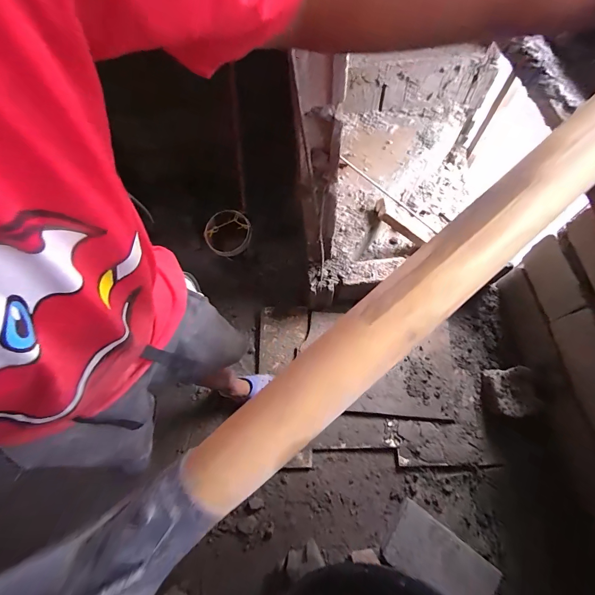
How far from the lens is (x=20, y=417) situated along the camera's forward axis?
32.7 cm

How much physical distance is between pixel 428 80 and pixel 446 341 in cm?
111.3

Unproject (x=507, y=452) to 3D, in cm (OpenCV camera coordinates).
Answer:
(76.0, 55.6, 112.5)

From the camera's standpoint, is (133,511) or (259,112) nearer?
(133,511)

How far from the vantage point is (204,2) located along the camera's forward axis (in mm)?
181

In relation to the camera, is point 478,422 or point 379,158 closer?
point 478,422

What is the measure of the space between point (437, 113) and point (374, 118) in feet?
0.982

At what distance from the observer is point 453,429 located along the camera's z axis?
118.3cm

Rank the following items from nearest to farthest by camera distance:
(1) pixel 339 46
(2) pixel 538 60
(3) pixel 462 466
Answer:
1. (1) pixel 339 46
2. (2) pixel 538 60
3. (3) pixel 462 466

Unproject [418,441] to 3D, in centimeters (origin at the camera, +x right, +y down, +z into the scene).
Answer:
(45.3, 53.4, 117.7)

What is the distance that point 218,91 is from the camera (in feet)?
4.528

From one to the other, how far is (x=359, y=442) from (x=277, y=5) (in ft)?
4.165

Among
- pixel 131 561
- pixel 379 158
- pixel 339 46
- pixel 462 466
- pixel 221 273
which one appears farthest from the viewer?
pixel 221 273

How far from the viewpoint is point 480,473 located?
44.22 inches

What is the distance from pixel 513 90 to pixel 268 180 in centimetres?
116.2

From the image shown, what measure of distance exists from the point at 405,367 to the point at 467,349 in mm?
269

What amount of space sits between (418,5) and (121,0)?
0.203 metres

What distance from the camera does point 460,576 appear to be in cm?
93.9

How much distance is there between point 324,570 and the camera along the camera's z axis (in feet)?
3.290

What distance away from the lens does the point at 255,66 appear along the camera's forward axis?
4.219 ft

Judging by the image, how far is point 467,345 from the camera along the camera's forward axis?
1.300 metres

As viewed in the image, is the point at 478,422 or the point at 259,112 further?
the point at 259,112

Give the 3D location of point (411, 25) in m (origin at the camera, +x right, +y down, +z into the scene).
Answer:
(0.089, -0.211, 0.241)
